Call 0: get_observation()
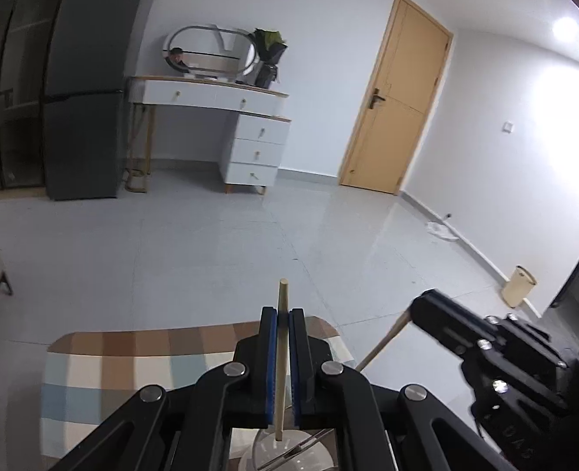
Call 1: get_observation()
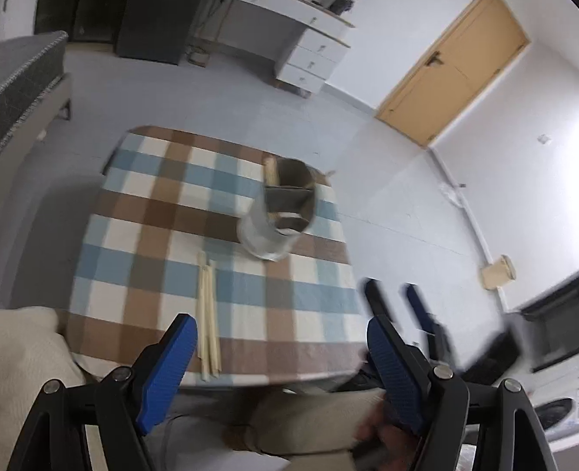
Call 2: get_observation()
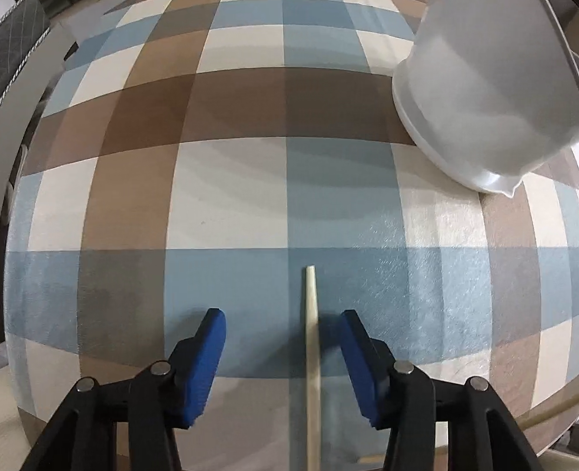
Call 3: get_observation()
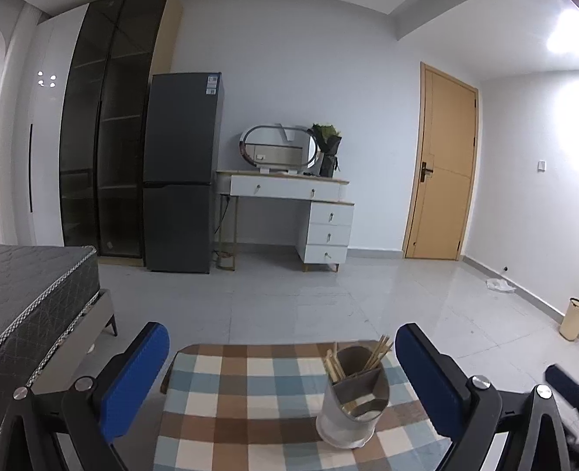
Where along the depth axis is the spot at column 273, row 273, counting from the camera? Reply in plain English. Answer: The depth is 6.6 ft.
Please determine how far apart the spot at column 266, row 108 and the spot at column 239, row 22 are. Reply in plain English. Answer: approx 3.0 ft
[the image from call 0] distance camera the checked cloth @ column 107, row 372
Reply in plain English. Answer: Close to 1.0 ft.
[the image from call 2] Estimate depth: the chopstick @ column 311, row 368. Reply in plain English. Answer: That's 0.4 ft.
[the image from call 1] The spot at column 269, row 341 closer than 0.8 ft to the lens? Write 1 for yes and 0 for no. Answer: 0
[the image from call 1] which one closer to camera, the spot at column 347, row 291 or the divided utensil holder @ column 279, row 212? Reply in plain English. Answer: It's the divided utensil holder @ column 279, row 212.
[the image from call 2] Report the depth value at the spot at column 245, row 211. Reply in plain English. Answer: Its depth is about 0.4 ft.
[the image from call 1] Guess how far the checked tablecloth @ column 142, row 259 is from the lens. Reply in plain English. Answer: The depth is 1.4 ft.
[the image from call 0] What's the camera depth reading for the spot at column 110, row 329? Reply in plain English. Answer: Maybe 2.3 ft.
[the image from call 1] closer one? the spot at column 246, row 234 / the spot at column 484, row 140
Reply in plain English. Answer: Going with the spot at column 246, row 234.
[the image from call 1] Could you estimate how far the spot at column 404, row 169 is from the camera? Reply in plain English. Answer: It's 7.0 ft away.
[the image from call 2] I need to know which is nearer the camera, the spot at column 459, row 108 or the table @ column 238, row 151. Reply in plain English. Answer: The spot at column 459, row 108 is the nearer one.
